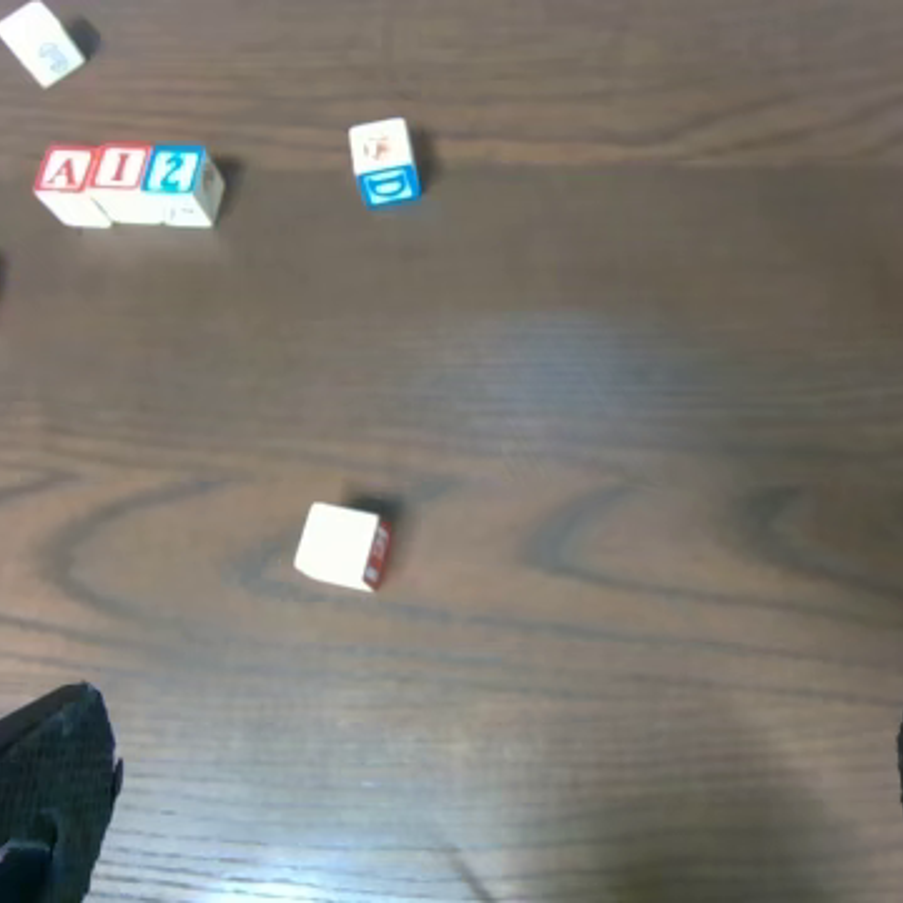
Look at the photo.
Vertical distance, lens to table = 0.370 metres
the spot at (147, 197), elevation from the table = 0.026 metres
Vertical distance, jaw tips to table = 0.269 metres
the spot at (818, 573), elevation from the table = 0.000 metres
